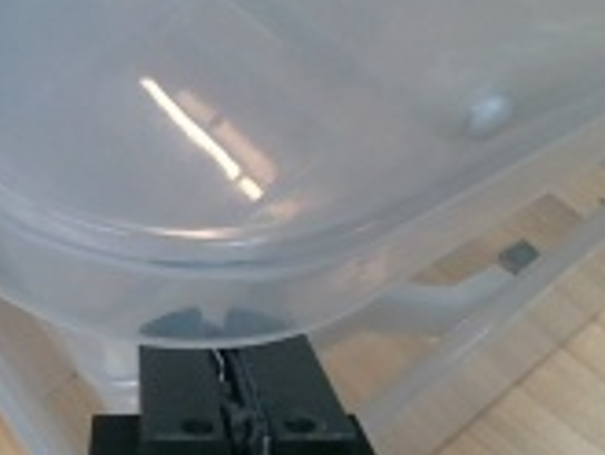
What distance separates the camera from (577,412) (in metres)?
0.246

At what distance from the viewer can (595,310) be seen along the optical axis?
10.16 inches

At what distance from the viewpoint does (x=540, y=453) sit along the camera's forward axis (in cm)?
23.9

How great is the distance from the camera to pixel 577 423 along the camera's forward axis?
24.4 centimetres

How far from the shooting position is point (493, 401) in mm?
245
